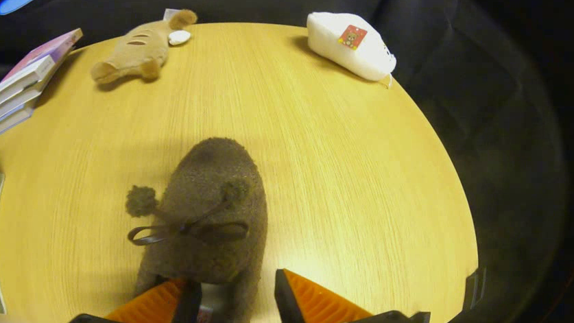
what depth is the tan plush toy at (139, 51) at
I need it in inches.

Approx. 10 inches.

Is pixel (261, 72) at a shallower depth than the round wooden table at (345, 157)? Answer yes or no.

No.

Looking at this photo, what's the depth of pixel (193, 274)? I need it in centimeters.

Approx. 10 centimeters.

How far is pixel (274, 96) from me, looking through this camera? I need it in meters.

Approx. 0.30 meters.

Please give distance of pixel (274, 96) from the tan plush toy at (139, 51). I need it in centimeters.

Approx. 23 centimeters.

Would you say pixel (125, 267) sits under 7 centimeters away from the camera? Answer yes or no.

No.

